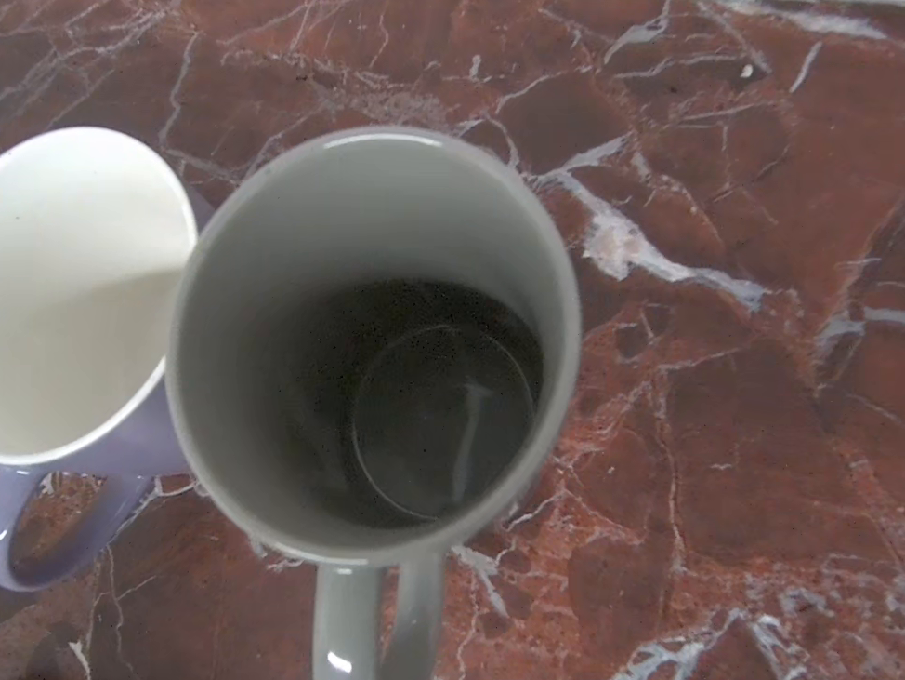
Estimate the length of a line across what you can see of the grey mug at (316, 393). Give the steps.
Actual size ≈ 7.4 cm
Edges: (174, 318), (519, 500)
Apparent size = √((519 − 174)² + (500 − 318)²) = 390 px
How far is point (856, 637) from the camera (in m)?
0.191
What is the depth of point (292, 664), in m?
0.219
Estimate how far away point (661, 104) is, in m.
0.239
